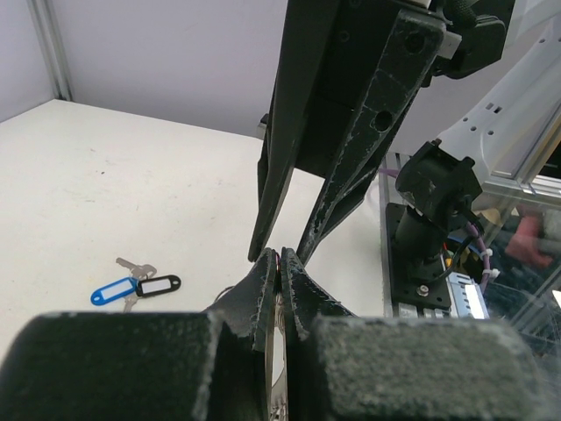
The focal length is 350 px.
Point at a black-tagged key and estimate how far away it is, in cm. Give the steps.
Location: (151, 287)
Endpoints: (136, 289), (180, 281)
Apparent size = sqrt((180 - 136)^2 + (289 - 281)^2) = 45 px
Real size: about 4.7 cm
Distance from the camera = focal length * real size / apparent size = 350 * 4.7 / 45 = 36.6 cm
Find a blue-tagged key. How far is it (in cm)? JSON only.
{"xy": [125, 285], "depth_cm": 37.6}
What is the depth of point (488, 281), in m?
0.456
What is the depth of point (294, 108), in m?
0.157
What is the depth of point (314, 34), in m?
0.148
